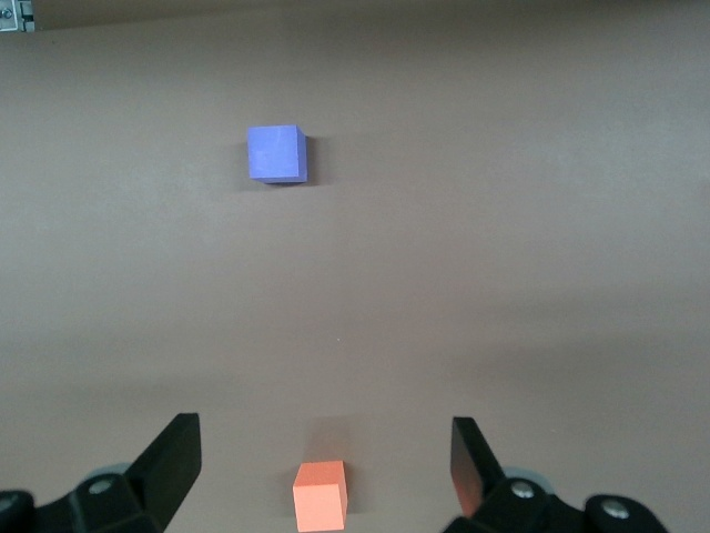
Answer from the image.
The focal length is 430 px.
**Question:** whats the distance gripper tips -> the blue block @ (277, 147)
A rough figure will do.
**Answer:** Approximately 40 centimetres

